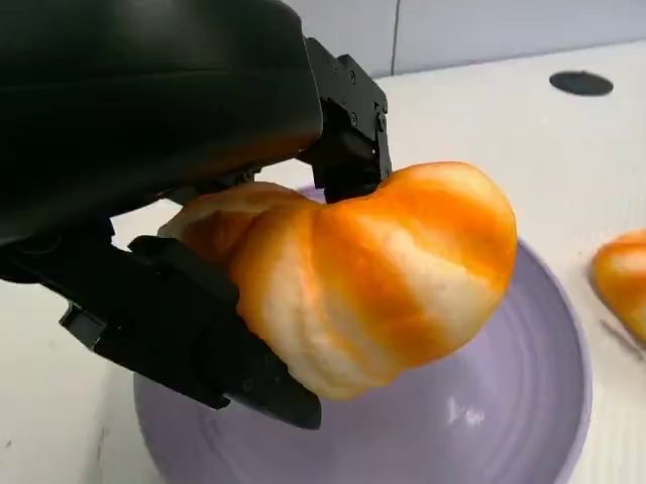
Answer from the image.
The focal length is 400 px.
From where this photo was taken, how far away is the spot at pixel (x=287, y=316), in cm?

9.4 cm

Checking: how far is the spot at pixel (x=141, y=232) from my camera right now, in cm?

26.6 cm

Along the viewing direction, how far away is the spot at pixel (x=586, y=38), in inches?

16.3 in

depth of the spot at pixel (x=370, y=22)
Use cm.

36.9 cm

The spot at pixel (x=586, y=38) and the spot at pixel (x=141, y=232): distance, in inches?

18.6 in

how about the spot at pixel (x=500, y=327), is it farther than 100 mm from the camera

yes

